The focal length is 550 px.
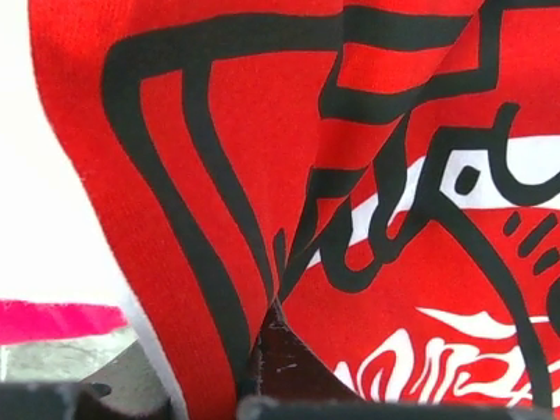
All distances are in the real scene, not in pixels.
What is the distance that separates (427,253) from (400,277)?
12 mm

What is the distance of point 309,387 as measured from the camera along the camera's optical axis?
7.8 cm

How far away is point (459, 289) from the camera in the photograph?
0.20m

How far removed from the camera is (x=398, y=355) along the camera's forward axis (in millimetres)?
193

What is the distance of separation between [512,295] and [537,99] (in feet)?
0.23

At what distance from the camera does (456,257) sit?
0.19 metres

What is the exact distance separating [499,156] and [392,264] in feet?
0.16

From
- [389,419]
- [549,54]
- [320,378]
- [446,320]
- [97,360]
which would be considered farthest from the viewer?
[97,360]

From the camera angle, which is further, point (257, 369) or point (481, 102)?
point (481, 102)

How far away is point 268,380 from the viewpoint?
0.265 ft

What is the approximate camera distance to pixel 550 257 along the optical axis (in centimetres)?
19.2

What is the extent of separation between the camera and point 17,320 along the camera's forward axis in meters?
0.31

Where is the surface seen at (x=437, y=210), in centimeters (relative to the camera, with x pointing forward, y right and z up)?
(18.9, 5.4, 0.0)

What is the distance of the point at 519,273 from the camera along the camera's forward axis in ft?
0.64

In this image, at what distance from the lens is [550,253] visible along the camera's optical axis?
0.629ft

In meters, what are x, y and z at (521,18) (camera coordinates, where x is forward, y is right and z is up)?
(0.168, 0.073, 0.058)

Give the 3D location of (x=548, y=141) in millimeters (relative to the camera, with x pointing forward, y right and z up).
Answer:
(180, 87, 22)

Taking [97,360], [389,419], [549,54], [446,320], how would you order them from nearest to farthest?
[389,419] → [549,54] → [446,320] → [97,360]

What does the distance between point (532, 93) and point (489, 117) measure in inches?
0.57

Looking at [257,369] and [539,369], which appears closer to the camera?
[257,369]

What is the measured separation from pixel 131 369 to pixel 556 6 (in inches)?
6.30

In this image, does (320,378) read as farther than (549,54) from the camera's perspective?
No

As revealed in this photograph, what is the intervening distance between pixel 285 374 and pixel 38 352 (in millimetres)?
322
